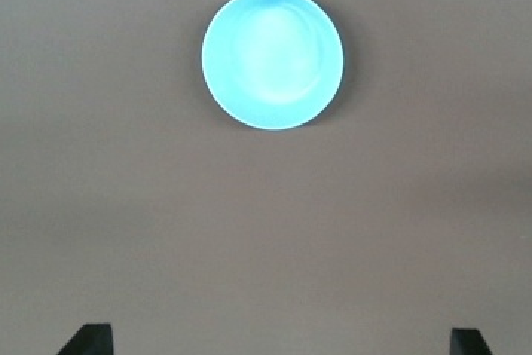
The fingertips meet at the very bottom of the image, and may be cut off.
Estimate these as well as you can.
**Question:** Measured only along the gripper's pointing direction, how far away from the fingertips is the blue bowl at <271, 60>?
(A) 89 millimetres
(B) 769 millimetres
(C) 183 millimetres
(D) 375 millimetres
**Answer:** (D) 375 millimetres

**Question:** Does the blue bowl at <271, 60> appear on the right-hand side relative to the gripper?
(A) Yes
(B) No
**Answer:** (B) No

**Question:** Compute the up-down displacement of the blue bowl at <271, 60> from the gripper's pointing axis in the gripper frame.
(A) 82 millimetres down
(B) 82 millimetres up
**Answer:** (B) 82 millimetres up

